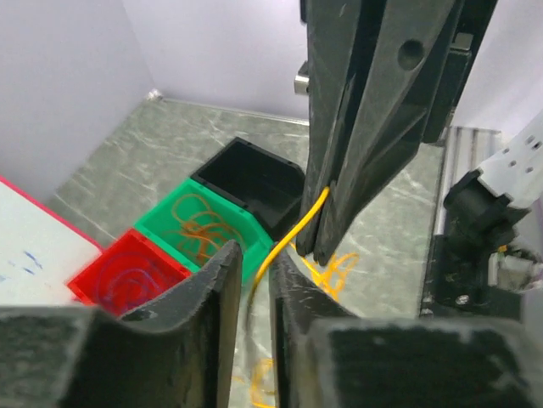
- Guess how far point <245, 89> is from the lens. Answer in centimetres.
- It's about 85.0 centimetres away.
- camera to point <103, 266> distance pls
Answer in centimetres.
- Roughly 52.8 centimetres.
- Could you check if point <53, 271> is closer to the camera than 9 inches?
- No
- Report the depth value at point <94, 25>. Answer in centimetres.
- About 74.3 centimetres.
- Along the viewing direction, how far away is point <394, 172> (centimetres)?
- Somewhere near 16.4 centimetres.
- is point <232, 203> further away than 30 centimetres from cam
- Yes
